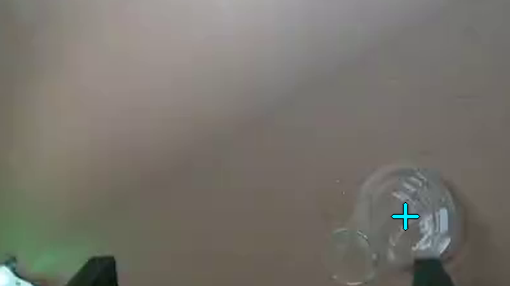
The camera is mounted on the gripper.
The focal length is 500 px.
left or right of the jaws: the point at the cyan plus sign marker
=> right
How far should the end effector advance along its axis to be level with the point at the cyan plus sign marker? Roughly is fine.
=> 273 mm
